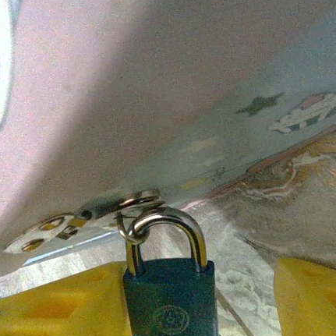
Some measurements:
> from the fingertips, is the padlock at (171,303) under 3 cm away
yes
